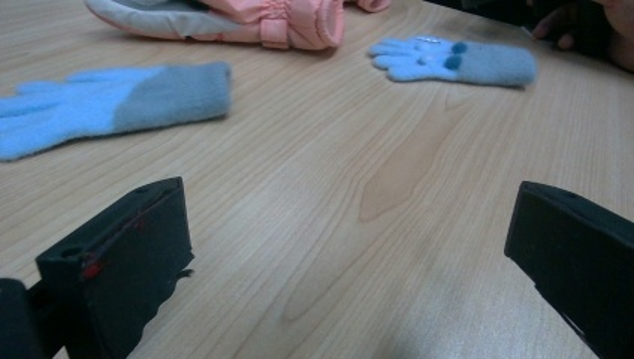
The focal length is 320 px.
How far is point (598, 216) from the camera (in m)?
0.068
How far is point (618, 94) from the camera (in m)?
0.273
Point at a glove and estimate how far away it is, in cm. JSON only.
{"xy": [420, 57], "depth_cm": 27.3}
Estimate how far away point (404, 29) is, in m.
0.345
